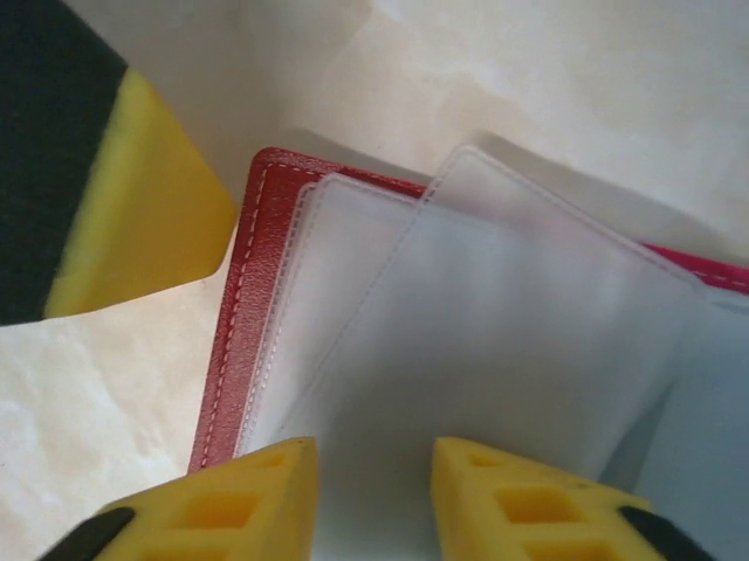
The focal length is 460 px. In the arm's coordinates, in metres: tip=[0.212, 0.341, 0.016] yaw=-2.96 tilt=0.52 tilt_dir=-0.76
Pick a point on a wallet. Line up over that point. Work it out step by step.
Wallet: pixel (339, 332)
Going straight down, the gripper lands at: (386, 448)
Gap right in the picture: about -0.010 m
Gap up in the picture: about 0.024 m
Picture right, in the arm's axes = (cos(yaw), sin(yaw)) = (cos(-2.96), sin(-2.96)) = (-0.984, -0.181)
Picture up, in the arm's axes = (-sin(yaw), cos(yaw)) = (0.181, -0.984)
Move = gap right * picture right + gap up * picture up = -0.010 * (-0.984, -0.181) + 0.024 * (0.181, -0.984) = (0.014, -0.022) m
New position = tip + move = (0.212, 0.341) + (0.014, -0.022) = (0.226, 0.319) m
Distance to move = sqrt(0.014^2 + (-0.022)^2) = 0.026 m
Already lined up (within 0.02 m)? 0.026 >= 0.02, so no
